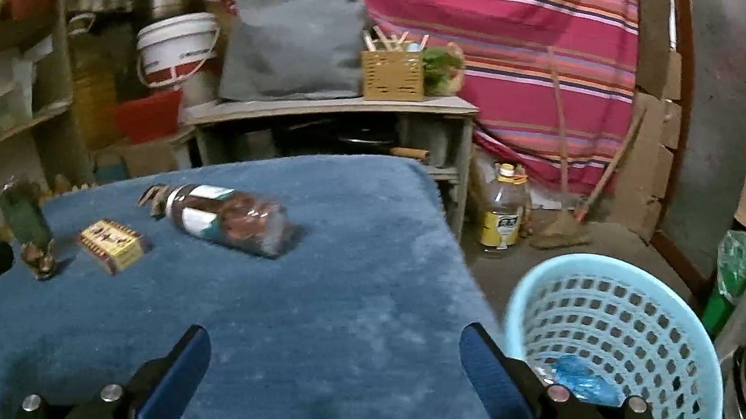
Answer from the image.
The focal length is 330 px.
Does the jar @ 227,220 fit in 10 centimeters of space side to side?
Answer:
yes
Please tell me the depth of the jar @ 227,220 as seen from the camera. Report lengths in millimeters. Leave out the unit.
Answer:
299
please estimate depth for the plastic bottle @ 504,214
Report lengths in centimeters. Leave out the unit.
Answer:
100.2
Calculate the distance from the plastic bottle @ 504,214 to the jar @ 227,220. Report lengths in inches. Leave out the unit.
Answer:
38.7
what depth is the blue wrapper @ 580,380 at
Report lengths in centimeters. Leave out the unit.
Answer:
26.8
